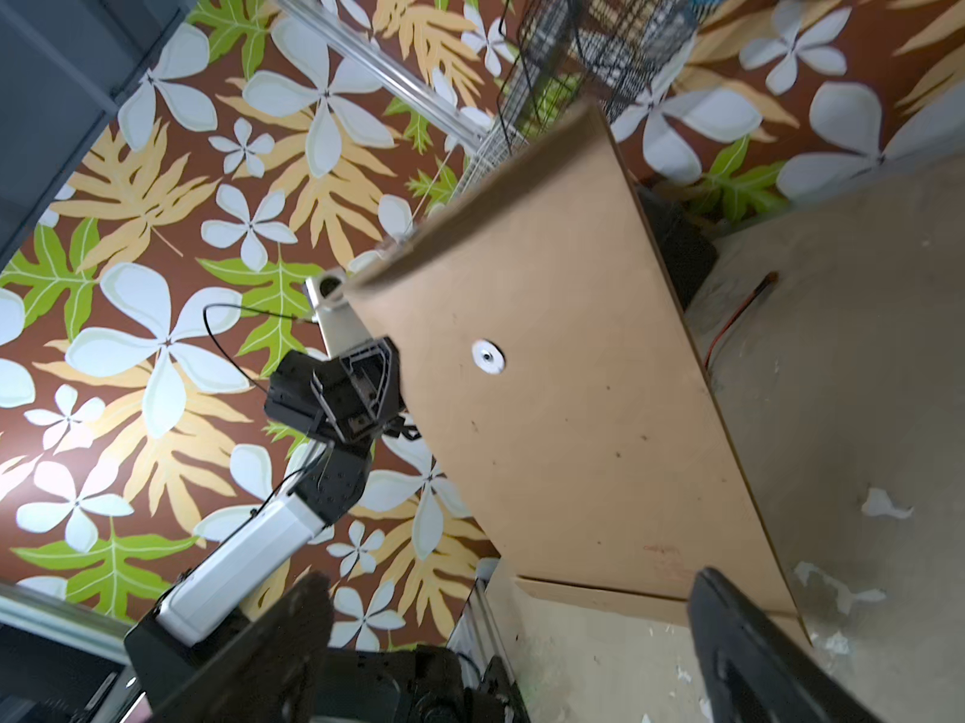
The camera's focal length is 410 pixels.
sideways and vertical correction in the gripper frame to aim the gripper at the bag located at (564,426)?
3.4 centimetres right and 6.0 centimetres down

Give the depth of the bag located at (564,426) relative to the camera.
25.4 centimetres

